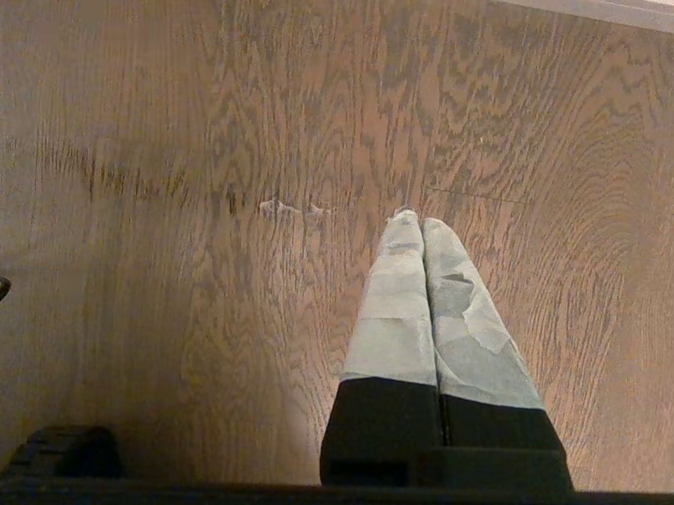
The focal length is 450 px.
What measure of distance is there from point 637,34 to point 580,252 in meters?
0.268

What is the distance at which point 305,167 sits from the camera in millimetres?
550

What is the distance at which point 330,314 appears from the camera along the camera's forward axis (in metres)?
0.571

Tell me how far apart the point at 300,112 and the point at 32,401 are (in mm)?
501

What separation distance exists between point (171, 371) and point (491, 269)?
0.423 m

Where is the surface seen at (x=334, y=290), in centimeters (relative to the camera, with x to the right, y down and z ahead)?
(-0.2, 4.7, 56.6)

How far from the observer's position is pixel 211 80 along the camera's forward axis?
1.787ft

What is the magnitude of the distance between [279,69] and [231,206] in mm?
172

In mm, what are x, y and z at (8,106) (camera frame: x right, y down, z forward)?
(-385, -171, 564)

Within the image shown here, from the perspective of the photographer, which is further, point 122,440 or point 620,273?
point 122,440

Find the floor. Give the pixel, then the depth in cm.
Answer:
(136, 174), 56.4 cm

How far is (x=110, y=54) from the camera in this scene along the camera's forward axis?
54.8cm

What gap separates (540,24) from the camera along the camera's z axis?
51.0 centimetres

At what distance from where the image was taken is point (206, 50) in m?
0.541

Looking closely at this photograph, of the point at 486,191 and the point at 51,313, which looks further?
the point at 51,313

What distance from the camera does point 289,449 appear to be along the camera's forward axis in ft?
1.959

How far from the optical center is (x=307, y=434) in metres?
0.593
